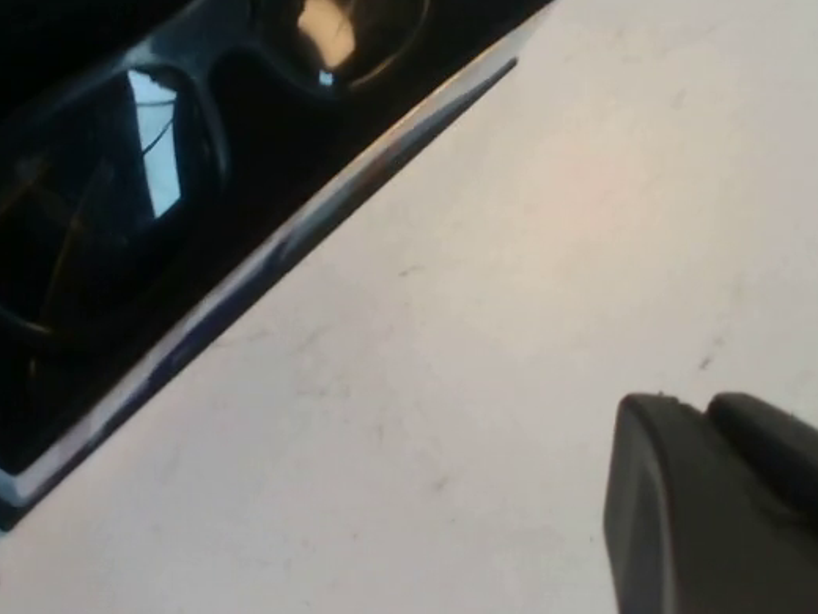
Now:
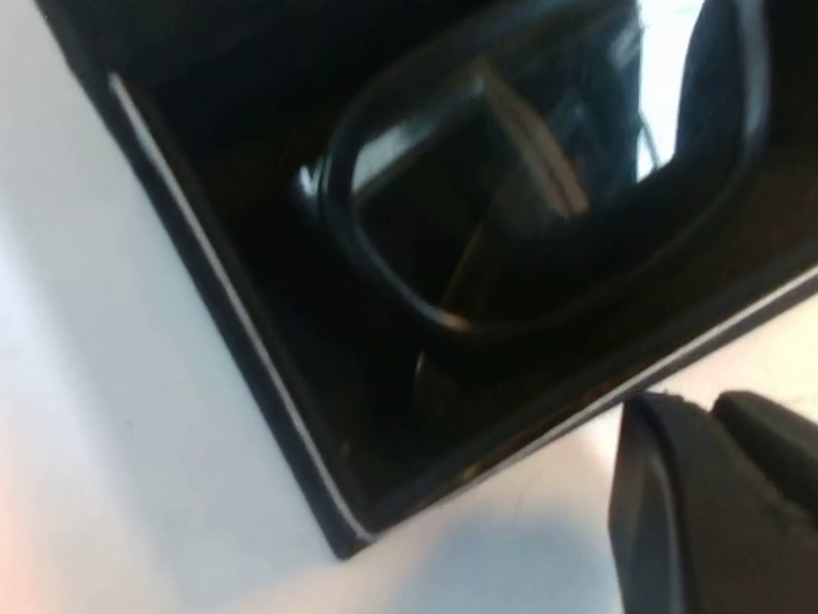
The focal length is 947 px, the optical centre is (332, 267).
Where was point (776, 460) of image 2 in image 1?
on the gripper
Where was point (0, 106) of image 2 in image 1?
out of view
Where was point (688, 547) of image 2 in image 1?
on the gripper
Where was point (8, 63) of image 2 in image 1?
out of view
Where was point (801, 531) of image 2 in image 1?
on the gripper
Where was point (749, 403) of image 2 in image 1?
on the gripper
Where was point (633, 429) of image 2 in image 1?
on the gripper
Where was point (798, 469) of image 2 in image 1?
on the gripper
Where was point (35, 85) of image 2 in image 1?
out of view
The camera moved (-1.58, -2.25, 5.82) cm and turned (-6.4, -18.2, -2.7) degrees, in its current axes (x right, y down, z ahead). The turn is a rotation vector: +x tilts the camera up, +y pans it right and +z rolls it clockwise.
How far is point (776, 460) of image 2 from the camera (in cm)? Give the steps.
In image 1: it moves with the camera, so can't triangulate
Depth: about 9.4 cm
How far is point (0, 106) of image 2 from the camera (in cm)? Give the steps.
In image 1: out of view, so can't triangulate
Depth: about 16.4 cm
